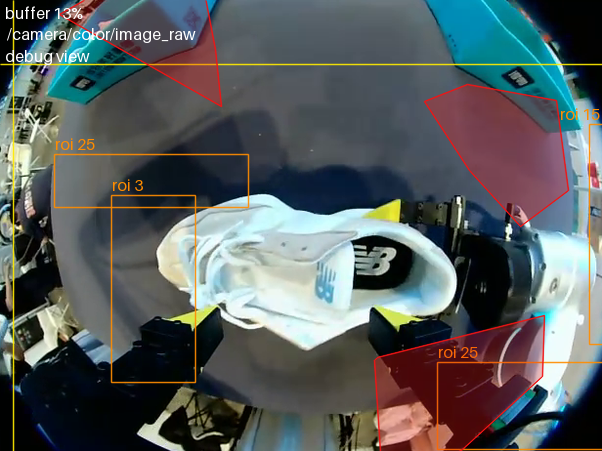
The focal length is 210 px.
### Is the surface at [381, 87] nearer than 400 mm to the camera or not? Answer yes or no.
Yes.

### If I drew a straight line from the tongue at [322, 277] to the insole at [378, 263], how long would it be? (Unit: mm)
I get 86 mm.

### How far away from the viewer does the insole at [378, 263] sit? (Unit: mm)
I'd say 191 mm.

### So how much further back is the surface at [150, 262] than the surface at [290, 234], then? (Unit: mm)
Approximately 109 mm.

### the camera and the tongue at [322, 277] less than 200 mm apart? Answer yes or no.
Yes.

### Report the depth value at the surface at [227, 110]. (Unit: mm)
Estimated at 213 mm.

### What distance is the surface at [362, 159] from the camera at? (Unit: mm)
Roughly 216 mm from the viewpoint.

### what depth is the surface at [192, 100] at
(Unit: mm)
I'd say 212 mm.

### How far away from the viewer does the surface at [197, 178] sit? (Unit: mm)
The surface at [197, 178] sits about 227 mm away.

